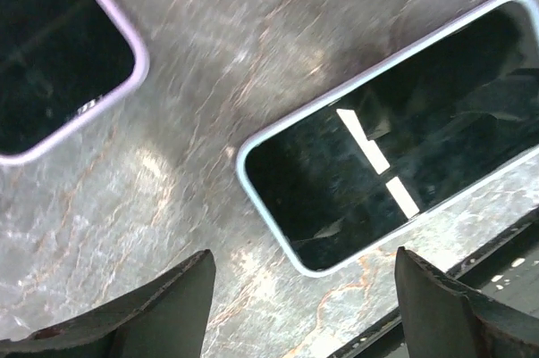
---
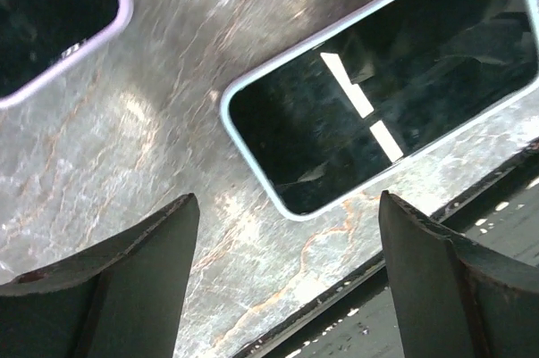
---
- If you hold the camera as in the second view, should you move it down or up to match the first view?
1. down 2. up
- 2
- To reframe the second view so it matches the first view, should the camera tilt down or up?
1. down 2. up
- 2
